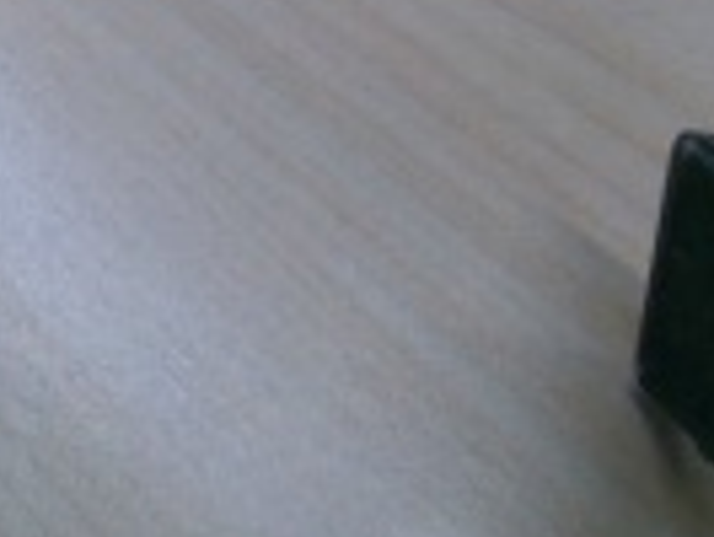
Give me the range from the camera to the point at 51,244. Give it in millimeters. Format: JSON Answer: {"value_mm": 105}
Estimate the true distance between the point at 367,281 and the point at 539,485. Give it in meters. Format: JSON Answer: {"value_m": 0.022}
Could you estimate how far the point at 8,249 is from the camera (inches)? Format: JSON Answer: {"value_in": 4.1}
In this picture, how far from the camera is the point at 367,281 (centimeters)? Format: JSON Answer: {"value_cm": 11.0}
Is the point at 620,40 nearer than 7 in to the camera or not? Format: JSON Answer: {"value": true}
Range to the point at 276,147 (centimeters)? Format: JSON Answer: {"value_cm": 11.4}
